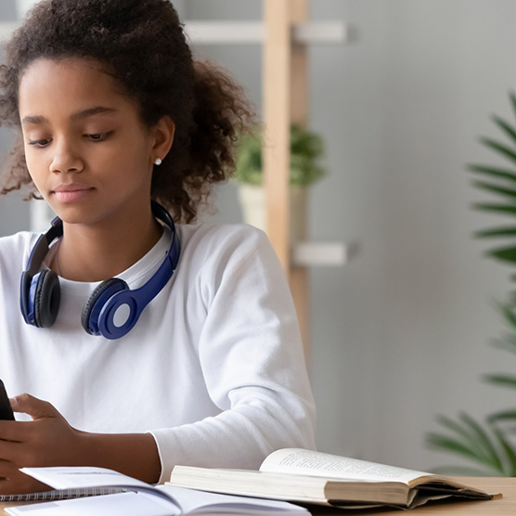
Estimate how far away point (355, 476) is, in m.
2.704
